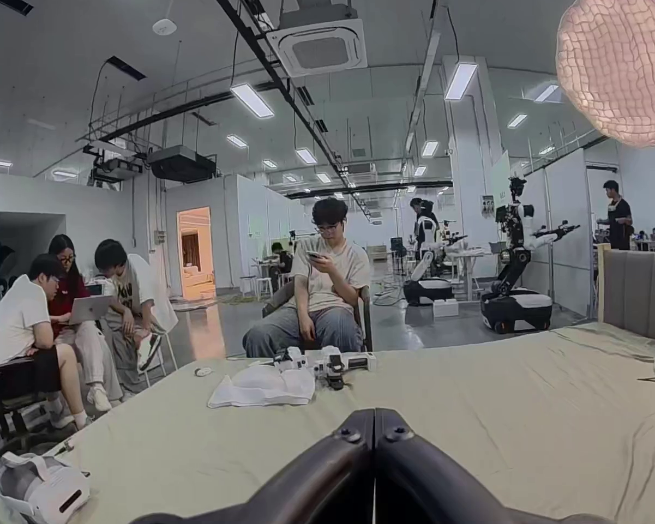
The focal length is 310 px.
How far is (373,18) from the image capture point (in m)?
4.517

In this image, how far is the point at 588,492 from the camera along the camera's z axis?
0.288 meters

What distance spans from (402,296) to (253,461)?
4.701 m

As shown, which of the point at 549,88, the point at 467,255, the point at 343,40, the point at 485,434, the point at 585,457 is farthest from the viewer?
the point at 549,88

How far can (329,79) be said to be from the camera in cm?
656.5

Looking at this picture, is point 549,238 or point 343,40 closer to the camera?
point 549,238

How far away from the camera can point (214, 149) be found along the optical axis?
25.111ft

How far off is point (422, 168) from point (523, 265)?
5.887m

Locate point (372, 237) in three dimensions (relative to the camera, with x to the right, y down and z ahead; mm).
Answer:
(1157, -646, 7996)

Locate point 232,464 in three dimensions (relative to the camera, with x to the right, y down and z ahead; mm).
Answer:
(-225, 438, 570)

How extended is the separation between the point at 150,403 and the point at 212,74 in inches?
265.69

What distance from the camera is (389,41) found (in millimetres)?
5170

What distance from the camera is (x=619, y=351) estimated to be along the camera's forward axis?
2.396ft

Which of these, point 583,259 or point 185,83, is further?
point 185,83

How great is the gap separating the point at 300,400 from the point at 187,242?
7.700m

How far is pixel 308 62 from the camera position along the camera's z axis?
3365 millimetres

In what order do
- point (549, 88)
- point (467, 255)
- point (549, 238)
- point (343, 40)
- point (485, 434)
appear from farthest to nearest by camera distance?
point (549, 88), point (467, 255), point (343, 40), point (549, 238), point (485, 434)

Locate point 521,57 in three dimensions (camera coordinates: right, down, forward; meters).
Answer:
(4.085, -4.684, 4.977)

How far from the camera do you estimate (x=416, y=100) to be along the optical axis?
6290 millimetres

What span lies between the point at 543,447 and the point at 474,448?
0.152m

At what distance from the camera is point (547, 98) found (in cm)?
584.4

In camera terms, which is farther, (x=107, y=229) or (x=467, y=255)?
(x=107, y=229)

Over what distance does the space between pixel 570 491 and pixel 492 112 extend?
722.7 centimetres
